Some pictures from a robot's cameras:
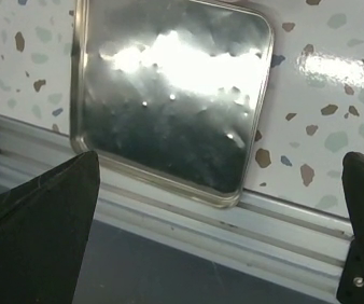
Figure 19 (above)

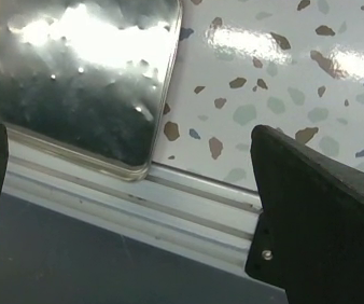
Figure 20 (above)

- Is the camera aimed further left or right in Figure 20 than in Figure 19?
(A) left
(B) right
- (B)
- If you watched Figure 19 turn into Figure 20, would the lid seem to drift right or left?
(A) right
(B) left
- (B)
